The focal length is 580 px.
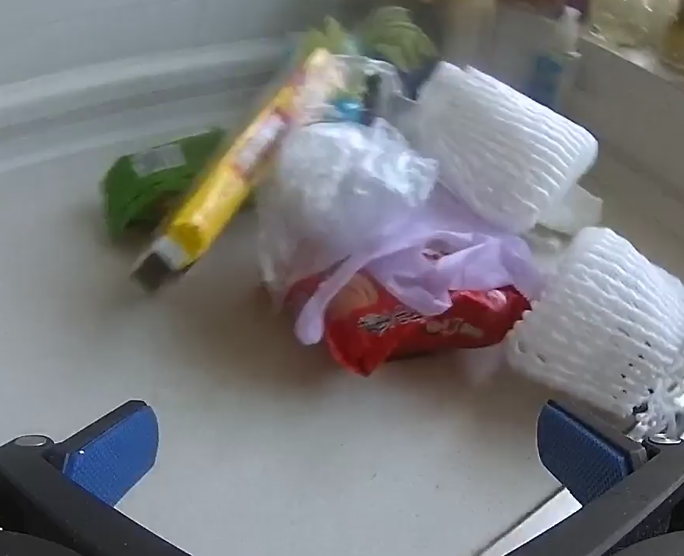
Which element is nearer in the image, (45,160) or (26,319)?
(26,319)

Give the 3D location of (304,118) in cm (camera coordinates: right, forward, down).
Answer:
(-2.0, 31.0, -8.6)

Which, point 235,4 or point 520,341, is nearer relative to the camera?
point 520,341

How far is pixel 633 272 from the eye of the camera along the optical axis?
0.839 ft

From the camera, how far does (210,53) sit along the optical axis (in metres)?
0.489

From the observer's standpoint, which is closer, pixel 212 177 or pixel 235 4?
pixel 212 177

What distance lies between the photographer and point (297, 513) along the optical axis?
237 mm

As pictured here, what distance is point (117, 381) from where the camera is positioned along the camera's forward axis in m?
0.282

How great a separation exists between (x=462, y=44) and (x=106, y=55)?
32.8 cm

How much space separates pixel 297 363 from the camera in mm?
302

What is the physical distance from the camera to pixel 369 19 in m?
0.467

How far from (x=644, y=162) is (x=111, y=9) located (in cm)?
49.1

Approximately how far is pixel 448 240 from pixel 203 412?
147 mm

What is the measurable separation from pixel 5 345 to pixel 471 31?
468 millimetres

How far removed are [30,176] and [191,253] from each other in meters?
0.250

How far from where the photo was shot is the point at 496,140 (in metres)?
0.304

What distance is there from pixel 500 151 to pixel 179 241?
174 millimetres

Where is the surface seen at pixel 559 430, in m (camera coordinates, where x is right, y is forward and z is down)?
(0.044, 0.110, 0.031)

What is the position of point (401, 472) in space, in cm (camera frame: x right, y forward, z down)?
(2.7, 25.5, 8.8)

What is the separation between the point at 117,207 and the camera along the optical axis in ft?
1.218

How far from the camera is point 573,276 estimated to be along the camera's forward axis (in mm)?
264
